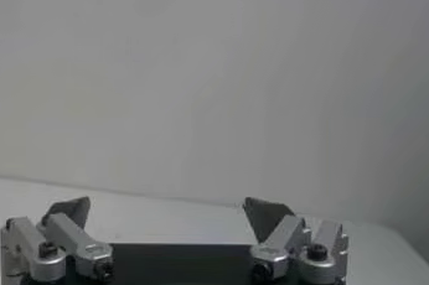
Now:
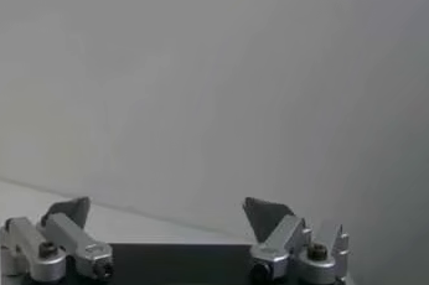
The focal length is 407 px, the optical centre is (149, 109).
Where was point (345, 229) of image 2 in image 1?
[393, 193]
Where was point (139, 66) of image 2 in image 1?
[179, 66]
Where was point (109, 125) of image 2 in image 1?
[159, 124]
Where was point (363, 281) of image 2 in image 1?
[418, 240]
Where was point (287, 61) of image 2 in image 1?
[316, 43]
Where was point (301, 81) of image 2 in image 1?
[333, 59]
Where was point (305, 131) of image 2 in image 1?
[342, 106]
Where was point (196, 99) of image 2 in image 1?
[236, 89]
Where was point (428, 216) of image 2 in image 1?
out of view
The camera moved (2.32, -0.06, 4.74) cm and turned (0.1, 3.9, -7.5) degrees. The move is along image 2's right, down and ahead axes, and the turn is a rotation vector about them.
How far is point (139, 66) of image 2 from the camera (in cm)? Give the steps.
Match in image 1: (179, 66)
Lens distortion: small
Without the rotation = (179, 66) rotated by (-0.1, -3.9, 7.5) degrees = (157, 69)
Parallax in x = 157 - 139 = 18 px
Pixels from centre = 157 - 149 = 8 px
Depth = (focal length * move right - pixels from centre * move ahead) / parallax = (407 * 2.32 - 8 * 4.74) / 18 = (944.24 - 37.92) / 18 = 906.32 / 18 = 50.4 cm
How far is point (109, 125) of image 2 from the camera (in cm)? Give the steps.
Match in image 1: (159, 124)
Lens distortion: small
Without the rotation = (159, 124) rotated by (-0.1, -3.9, 7.5) degrees = (129, 124)
Parallax in x = 129 - 109 = 20 px
Pixels from centre = 129 - 149 = -20 px
Depth = (focal length * move right - pixels from centre * move ahead) / parallax = (407 * 2.32 - (-20) * 4.74) / 20 = (944.24 - (-94.8)) / 20 = 1039.04 / 20 = 52.0 cm
